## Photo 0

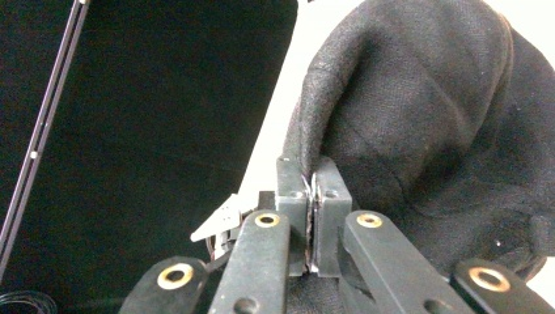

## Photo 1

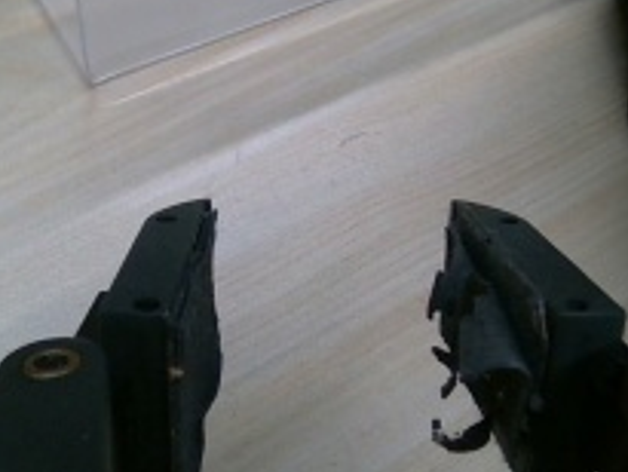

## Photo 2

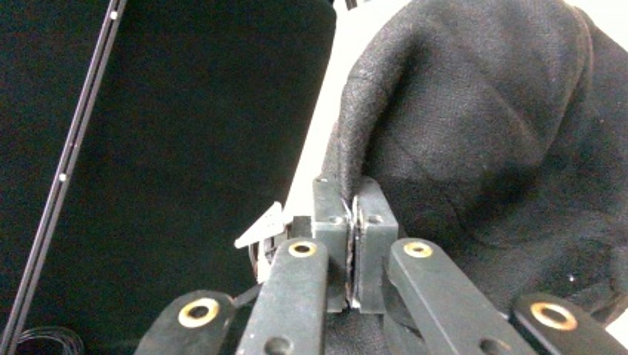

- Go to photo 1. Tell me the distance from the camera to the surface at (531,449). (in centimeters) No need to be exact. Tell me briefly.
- I'd say 8 cm.
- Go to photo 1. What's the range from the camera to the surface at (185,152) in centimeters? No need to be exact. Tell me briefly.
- It's roughly 17 cm from the lens.
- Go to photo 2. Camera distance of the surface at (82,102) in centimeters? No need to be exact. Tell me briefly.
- 104 cm from the camera.
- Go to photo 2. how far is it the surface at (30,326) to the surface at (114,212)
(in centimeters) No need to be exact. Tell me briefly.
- Best guess: 48 cm.
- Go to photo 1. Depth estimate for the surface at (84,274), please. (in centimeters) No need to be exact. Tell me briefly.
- Its depth is about 15 cm.
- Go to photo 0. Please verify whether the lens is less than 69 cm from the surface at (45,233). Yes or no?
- no
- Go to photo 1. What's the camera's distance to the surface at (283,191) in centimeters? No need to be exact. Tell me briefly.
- I'd estimate 17 cm.
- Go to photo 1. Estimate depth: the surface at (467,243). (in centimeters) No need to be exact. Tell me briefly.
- Estimated at 10 cm.
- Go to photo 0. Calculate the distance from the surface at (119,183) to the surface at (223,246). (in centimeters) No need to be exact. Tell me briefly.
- approx 96 cm
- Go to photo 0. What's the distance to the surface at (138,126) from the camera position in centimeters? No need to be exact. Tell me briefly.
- I'd say 119 cm.
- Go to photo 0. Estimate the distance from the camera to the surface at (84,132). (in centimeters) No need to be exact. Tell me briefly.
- It's roughly 108 cm from the lens.
